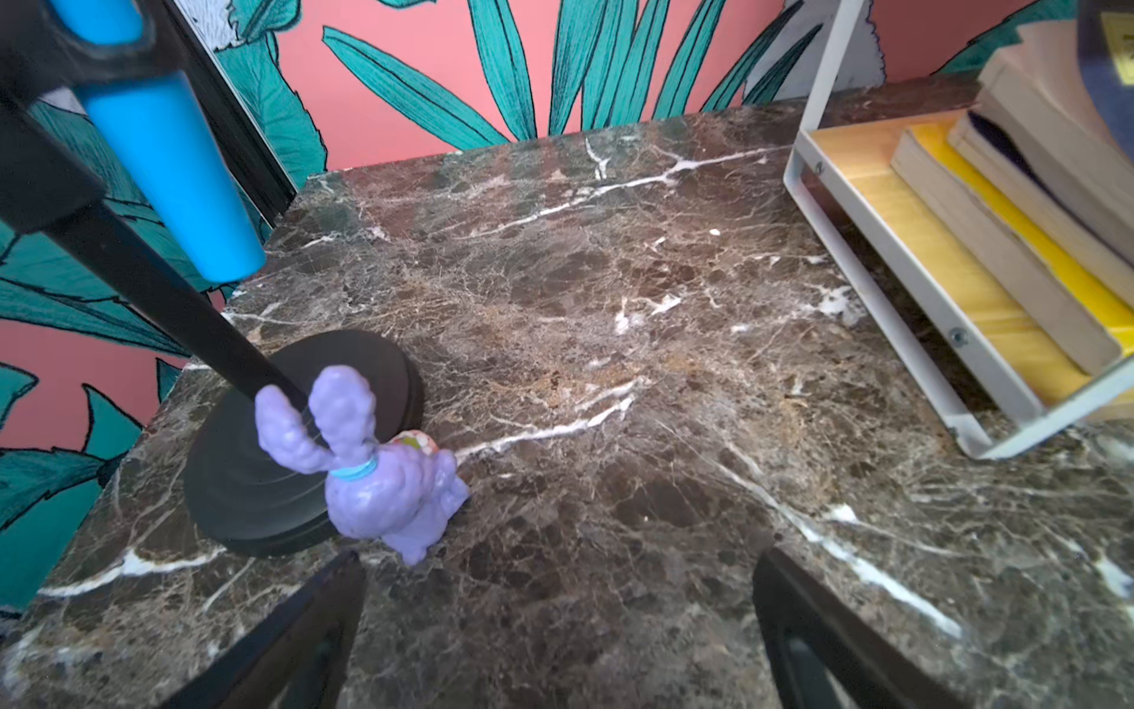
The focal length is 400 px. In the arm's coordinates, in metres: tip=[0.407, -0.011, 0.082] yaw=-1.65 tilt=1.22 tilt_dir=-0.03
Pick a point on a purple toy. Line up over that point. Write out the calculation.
Purple toy: pixel (396, 491)
Where the gripper would land: (579, 629)
Gap right in the picture ≈ -0.055 m
Gap up in the picture ≈ 0.031 m
Picture right, in the arm's axes = (cos(yaw), sin(yaw)) = (cos(-1.65), sin(-1.65)) = (-0.079, -0.997)
Picture up, in the arm's axes = (-sin(yaw), cos(yaw)) = (0.997, -0.079)
Move = gap right × picture right + gap up × picture up = -0.055 × (-0.079, -0.997) + 0.031 × (0.997, -0.079) = (0.035, 0.052) m
New position = tip + move = (0.407, -0.011) + (0.035, 0.052) = (0.442, 0.041) m
Distance to move = √(0.035² + 0.052²) = 0.063 m
Lined up before the move (within 0.02 m)? 0.063 ≥ 0.02, so no
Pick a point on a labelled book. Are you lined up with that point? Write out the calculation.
Labelled book: pixel (978, 139)
Where the gripper would land: (579, 629)
Gap right in the picture ≈ 0.205 m
Gap up in the picture ≈ 0.163 m
Picture right, in the arm's axes = (cos(yaw), sin(yaw)) = (cos(-1.65), sin(-1.65)) = (-0.079, -0.997)
Picture up, in the arm's axes = (-sin(yaw), cos(yaw)) = (0.997, -0.079)
Move = gap right × picture right + gap up × picture up = 0.205 × (-0.079, -0.997) + 0.163 × (0.997, -0.079) = (0.146, -0.217) m
New position = tip + move = (0.407, -0.011) + (0.146, -0.217) = (0.553, -0.228) m
Distance to move = √(0.146² + (-0.217)²) = 0.262 m
Lined up (within 0.02 m)? 0.262 ≥ 0.02, so no
